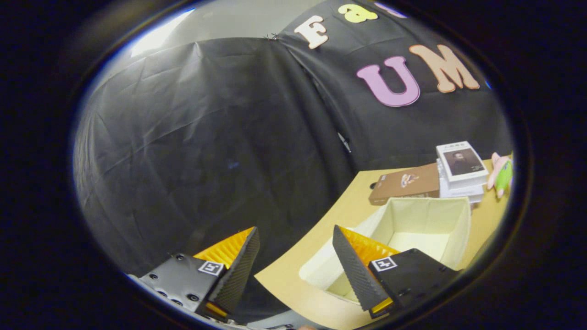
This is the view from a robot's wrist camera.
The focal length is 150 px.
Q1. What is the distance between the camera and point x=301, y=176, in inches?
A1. About 28.1 in.

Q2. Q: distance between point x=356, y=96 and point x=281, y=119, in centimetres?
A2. About 50.8 cm.

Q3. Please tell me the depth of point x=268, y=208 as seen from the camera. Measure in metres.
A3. About 0.597 m.

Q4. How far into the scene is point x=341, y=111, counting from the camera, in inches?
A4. About 35.0 in.

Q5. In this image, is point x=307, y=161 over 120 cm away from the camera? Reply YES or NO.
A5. NO.

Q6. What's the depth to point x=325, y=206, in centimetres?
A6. About 77.3 cm.

